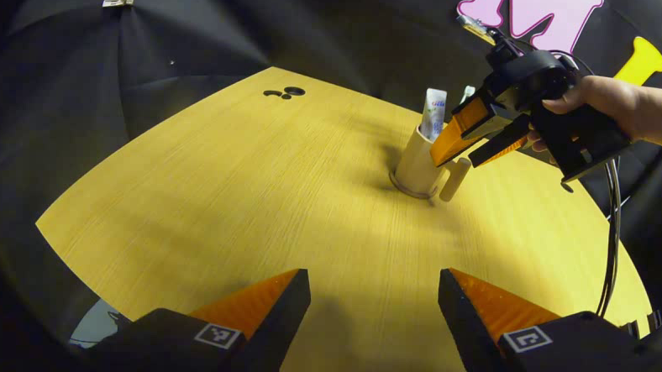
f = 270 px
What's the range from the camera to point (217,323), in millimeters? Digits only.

99

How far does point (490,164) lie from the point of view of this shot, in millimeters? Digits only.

541

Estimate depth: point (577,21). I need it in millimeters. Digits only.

313

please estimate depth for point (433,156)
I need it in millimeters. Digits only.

343

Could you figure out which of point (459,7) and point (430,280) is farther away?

point (459,7)

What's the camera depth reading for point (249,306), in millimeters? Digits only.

117

